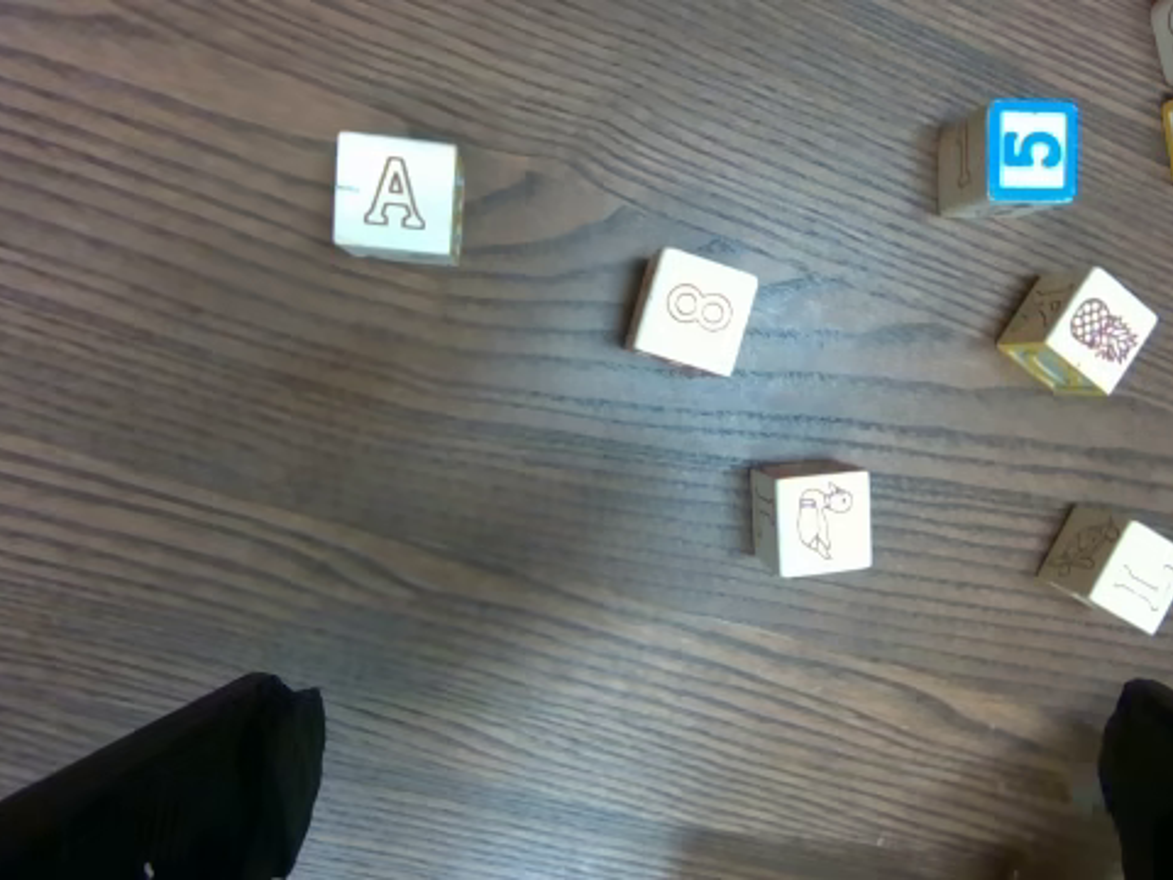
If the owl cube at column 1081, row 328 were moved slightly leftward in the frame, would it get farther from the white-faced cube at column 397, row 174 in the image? No
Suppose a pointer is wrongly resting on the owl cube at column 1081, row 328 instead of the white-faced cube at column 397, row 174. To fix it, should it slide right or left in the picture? Left
